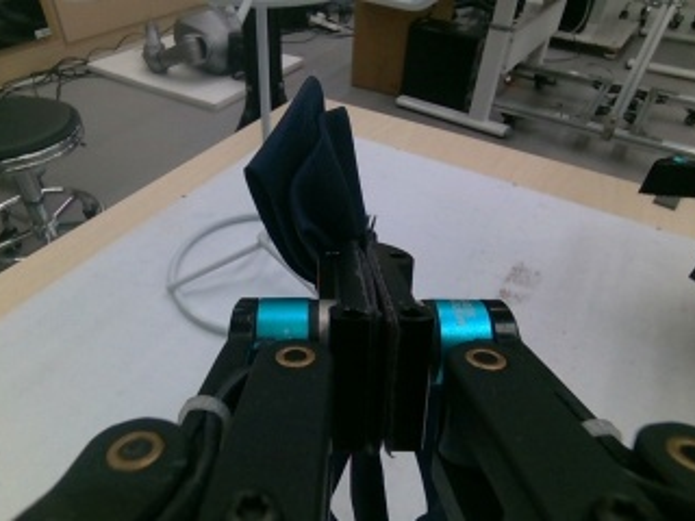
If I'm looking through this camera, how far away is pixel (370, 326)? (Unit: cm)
Around 8.1 cm.
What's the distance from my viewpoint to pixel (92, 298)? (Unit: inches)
Estimated at 12.9 in.
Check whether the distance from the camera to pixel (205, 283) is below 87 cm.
Yes
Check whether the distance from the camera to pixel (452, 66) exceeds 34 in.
Yes
